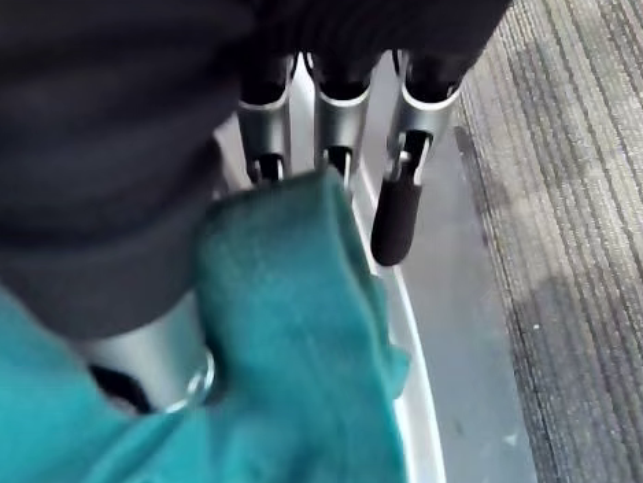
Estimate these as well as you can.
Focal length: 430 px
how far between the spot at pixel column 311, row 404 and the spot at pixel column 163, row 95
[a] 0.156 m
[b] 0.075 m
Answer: b
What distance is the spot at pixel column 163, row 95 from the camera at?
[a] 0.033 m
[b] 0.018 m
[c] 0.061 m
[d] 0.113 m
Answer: c
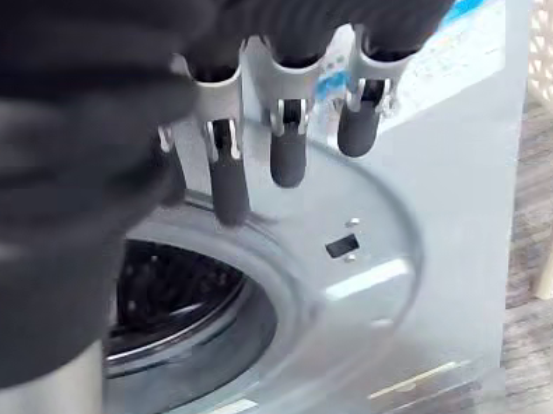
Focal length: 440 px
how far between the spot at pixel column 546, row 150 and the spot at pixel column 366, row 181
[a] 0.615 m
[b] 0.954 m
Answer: a
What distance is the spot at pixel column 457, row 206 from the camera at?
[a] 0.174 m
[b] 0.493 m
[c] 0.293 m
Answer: c
